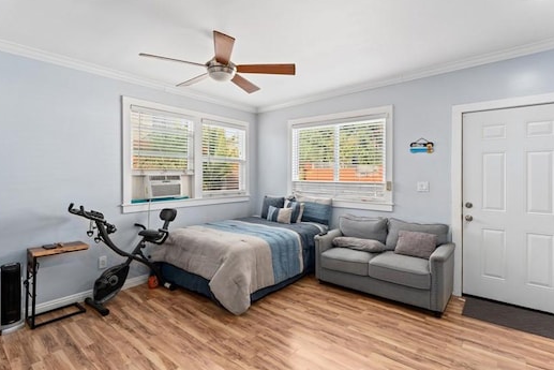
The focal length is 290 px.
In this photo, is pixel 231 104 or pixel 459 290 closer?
pixel 459 290

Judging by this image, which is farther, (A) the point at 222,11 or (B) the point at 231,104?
(B) the point at 231,104

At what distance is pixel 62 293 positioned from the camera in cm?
310

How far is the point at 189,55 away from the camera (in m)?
3.03

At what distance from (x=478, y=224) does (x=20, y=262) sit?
474 cm

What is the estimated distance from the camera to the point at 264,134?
17.6 feet

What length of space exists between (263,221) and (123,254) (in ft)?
6.54

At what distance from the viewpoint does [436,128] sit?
3508 mm

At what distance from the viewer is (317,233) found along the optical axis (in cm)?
413

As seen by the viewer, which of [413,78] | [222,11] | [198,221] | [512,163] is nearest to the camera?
[222,11]

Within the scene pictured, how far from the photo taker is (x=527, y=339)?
2.49 meters

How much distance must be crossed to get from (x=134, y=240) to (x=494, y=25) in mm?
4367

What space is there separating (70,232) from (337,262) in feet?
9.80

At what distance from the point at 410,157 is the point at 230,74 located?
245cm

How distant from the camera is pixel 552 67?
9.35 feet

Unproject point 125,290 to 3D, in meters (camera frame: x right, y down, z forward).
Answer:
(-1.83, 1.28, 3.55)

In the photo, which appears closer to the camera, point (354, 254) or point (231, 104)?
point (354, 254)

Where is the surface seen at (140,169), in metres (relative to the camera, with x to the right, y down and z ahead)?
(-1.77, -0.19, 3.81)

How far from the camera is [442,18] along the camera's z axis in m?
2.40

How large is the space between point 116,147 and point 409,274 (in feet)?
11.7

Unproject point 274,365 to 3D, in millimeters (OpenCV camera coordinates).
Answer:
(-17, 1326, 2157)

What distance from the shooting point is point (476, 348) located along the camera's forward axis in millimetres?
2361

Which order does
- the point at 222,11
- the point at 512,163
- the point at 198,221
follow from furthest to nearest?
the point at 198,221 > the point at 512,163 > the point at 222,11
